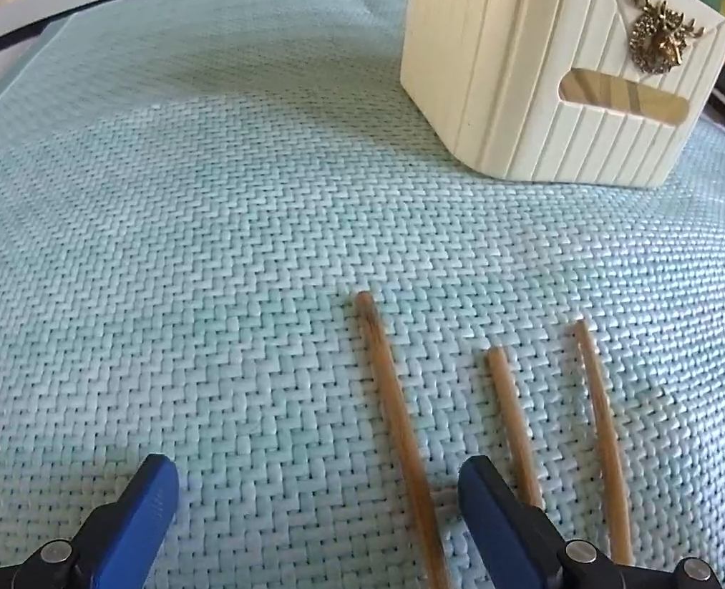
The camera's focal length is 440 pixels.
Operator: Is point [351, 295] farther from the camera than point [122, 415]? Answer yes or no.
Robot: Yes
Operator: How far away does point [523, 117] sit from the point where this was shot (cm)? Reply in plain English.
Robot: The z-distance from the camera to point [523, 117] is 17.6 centimeters.
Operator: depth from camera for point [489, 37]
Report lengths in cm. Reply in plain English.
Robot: Along the camera's viewing axis, point [489, 37] is 16.0 centimeters out.
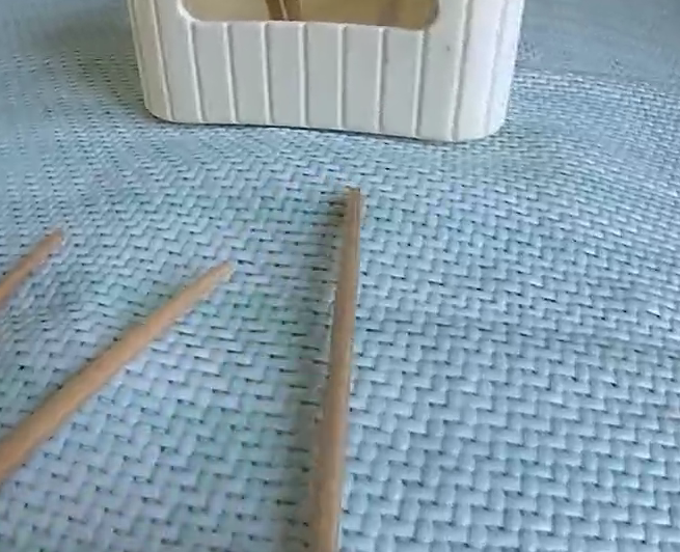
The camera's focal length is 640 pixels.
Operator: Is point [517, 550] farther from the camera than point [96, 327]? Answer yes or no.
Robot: No
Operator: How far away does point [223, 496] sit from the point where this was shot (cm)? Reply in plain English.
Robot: The z-distance from the camera to point [223, 496] is 13.6 centimeters.
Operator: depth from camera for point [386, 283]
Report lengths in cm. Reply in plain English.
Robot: Along the camera's viewing axis, point [386, 283] is 19.2 centimeters out.
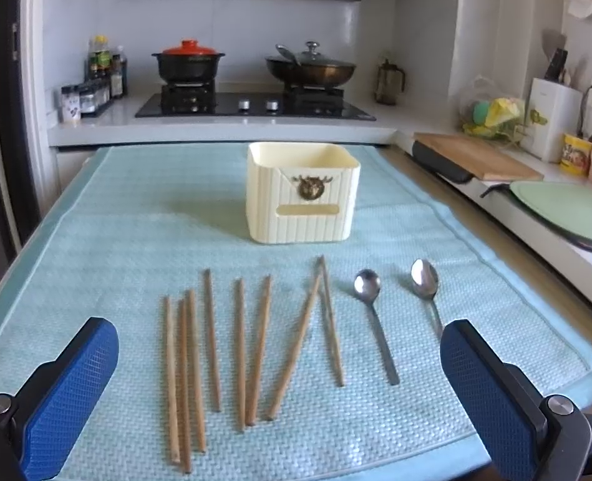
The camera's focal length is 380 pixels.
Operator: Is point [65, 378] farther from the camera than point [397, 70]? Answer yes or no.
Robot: No
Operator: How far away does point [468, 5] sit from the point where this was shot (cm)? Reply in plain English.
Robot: The z-distance from the camera to point [468, 5] is 102.4 centimeters.
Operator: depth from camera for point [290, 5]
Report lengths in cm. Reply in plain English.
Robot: Along the camera's viewing axis, point [290, 5] is 136.1 centimeters out.
